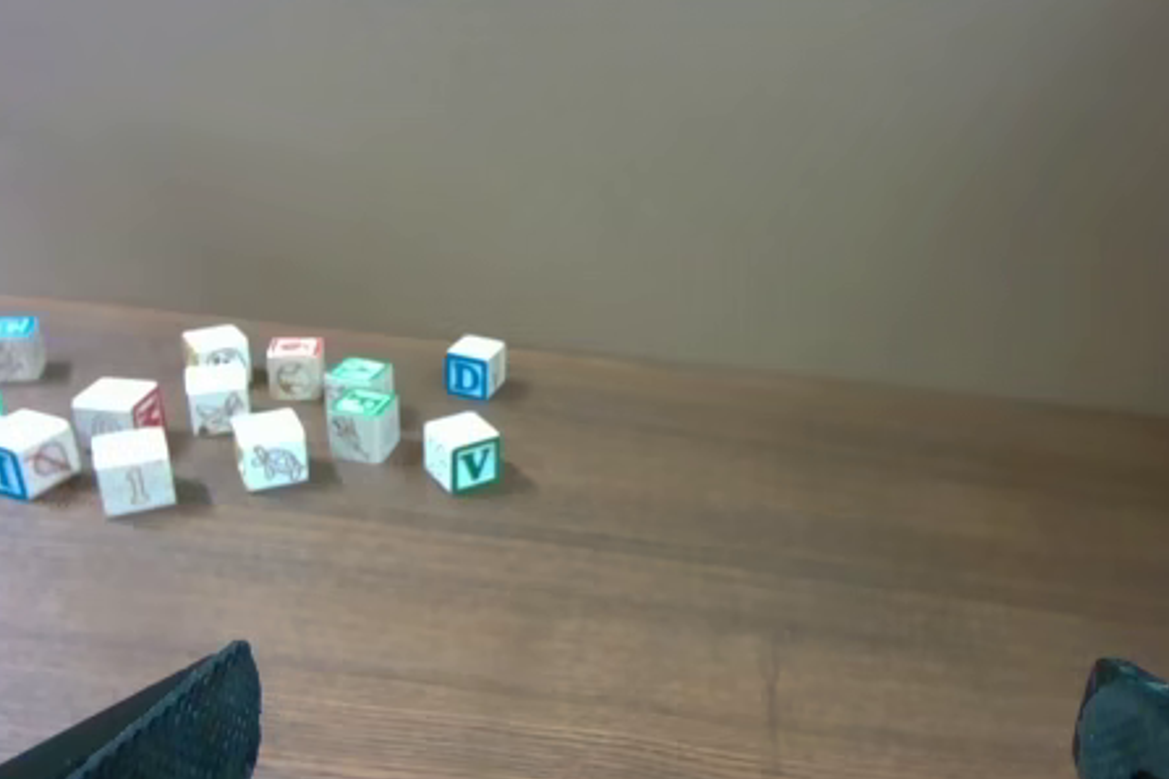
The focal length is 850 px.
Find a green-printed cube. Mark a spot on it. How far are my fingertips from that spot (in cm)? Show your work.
Where the fingertips would meet: at (667, 698), depth ~ 9.5 cm
Green-printed cube: at (359, 411), depth ~ 45.1 cm
Forward = object depth - fingertip depth = 45.1 - 9.5 = 35.6 cm
Right of the fingertips ~ -16.5 cm
Down from the fingertips ~ -2.1 cm
Total distance = sqrt(forward**2 + right**2 + down**2) = sqrt(35.6**2 + (-16.5)**2 + (-2.1)**2) = 39.3 cm
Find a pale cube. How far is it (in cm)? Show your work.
Position in the image: (129, 453)
Opposite edges: (124, 429), (141, 511)
Apparent size = sqrt((141 - 124)**2 + (511 - 429)**2) = 84 px
Real size ~ 4.0 cm
Distance = focal length * real size / apparent size = 850 * 4.0 / 84 = 40.5 cm
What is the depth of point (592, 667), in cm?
34.7
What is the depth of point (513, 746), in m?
0.31
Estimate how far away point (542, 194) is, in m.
0.58
